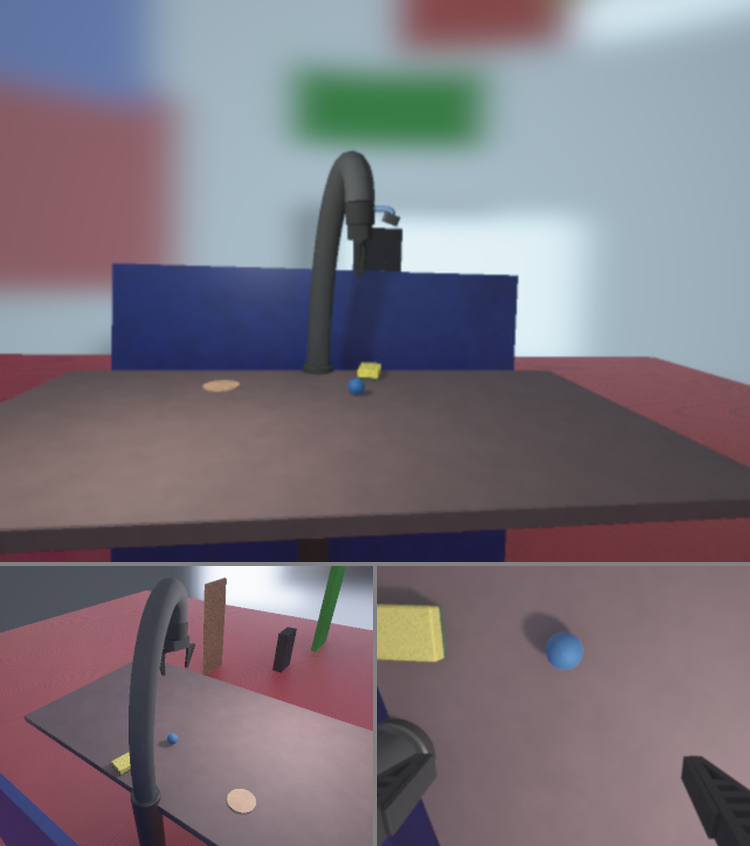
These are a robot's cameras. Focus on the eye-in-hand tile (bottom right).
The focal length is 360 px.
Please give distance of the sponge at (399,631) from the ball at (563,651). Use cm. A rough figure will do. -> 18 centimetres
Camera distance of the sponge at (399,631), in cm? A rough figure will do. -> 40 centimetres
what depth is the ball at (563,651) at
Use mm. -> 366 millimetres
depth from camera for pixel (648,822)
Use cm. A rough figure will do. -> 46 centimetres
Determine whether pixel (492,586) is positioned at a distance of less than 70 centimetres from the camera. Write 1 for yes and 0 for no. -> 1
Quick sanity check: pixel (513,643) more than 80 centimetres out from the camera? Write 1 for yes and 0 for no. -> 0
